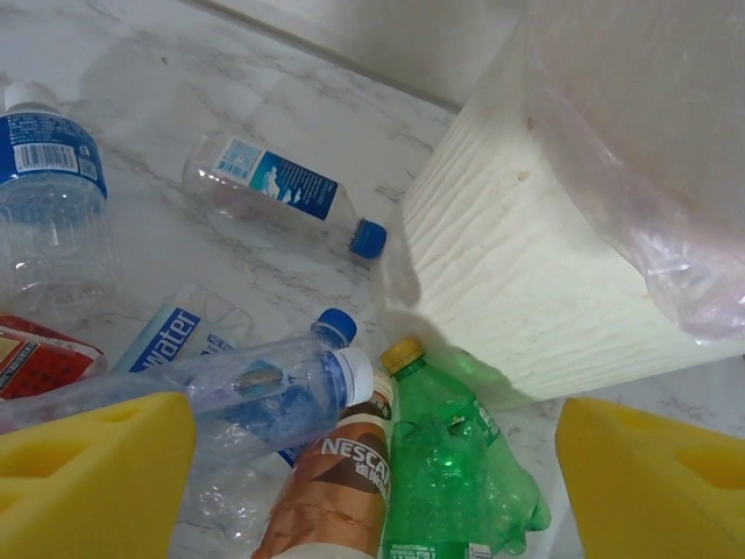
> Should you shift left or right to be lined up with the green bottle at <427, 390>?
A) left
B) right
B
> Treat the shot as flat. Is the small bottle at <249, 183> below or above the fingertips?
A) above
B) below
A
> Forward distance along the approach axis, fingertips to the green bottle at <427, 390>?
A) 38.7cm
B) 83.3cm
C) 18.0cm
C
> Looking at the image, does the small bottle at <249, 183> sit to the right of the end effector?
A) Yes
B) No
B
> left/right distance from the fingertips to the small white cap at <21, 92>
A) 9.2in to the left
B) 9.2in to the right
A
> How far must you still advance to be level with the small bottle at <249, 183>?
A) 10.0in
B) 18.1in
A
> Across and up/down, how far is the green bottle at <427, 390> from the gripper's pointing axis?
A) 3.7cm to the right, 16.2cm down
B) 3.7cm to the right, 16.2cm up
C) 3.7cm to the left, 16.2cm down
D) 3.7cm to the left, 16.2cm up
A
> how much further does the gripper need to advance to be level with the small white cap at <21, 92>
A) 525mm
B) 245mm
B
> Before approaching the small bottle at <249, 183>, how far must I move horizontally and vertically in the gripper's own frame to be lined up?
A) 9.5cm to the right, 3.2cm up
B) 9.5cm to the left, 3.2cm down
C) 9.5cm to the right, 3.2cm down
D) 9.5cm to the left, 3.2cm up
B
